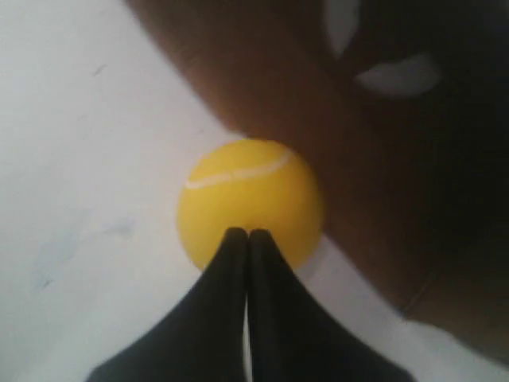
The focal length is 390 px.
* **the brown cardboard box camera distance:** 19.6 cm
